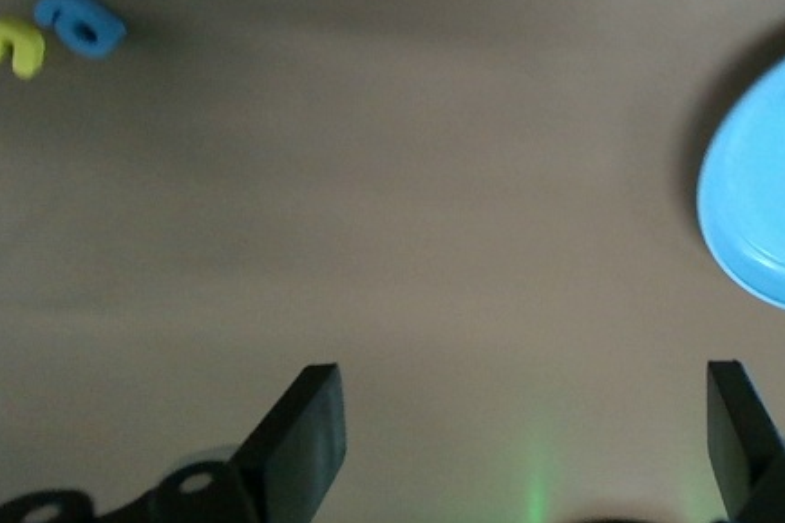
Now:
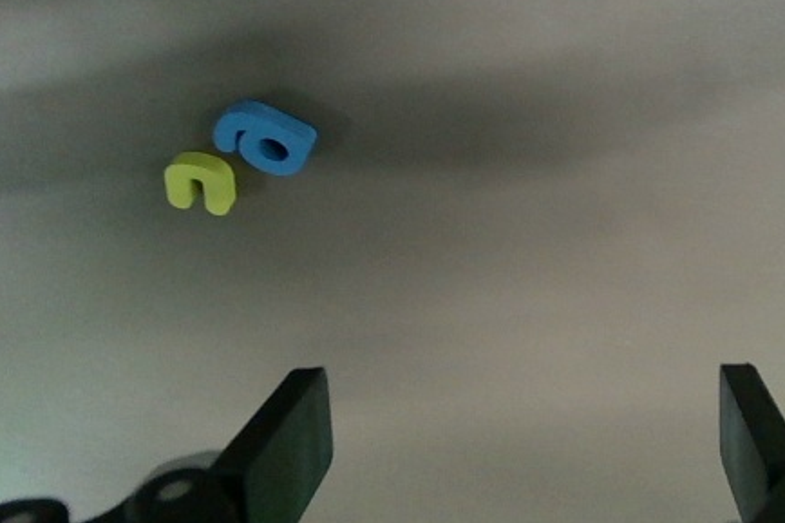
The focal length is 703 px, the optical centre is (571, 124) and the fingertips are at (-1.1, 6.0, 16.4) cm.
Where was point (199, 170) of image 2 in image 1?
[15, 34]
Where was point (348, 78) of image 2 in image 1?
out of view
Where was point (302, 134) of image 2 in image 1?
[113, 27]
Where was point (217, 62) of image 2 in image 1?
out of view
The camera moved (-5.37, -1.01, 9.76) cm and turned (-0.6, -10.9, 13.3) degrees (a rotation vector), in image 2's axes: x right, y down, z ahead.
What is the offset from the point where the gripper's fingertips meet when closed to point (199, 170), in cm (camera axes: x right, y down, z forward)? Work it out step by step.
Match in image 1: (15, 34)
Lens distortion: small
With the camera's turn undone = (15, 34) rotated by (0.6, 10.9, -13.3) degrees = (199, 138)
Parallax in y = 138 - 170 = -32 px
Pixels from centre = 138 - 124 = 14 px
Depth = (focal length * move down - pixels from centre * move ahead) / parallax = (703 * (-1.01) - 14 * 9.76) / (-32) = (-710.03 - 136.64) / (-32) = -846.67 / (-32) = 26.5 cm
Right of the camera: about -14.2 cm
Down from the camera: about 1.8 cm
From the fingertips = (right, down, depth) - fingertips = (-14.2, 1.8, 26.5) - (-1.1, 6.0, 16.4) = (-13.1, -4.2, 10.1) cm
Between the fingers? no
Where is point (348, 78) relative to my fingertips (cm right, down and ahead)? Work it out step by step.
Match in image 1: out of view, so can't triangulate
Depth: about 24.6 cm
Right of the camera = (x - centre x) * depth / focal length = (348 - 571) * 24.6 / 703 = -7.8 cm
Down from the camera = (y - centre y) * depth / focal length = (78 - 124) * 24.6 / 703 = -1.6 cm
From the fingertips = (right, down, depth) - fingertips = (-7.8, -1.6, 24.6) - (-1.1, 6.0, 16.4) = (-6.7, -7.6, 8.2) cm
Between the fingers? no
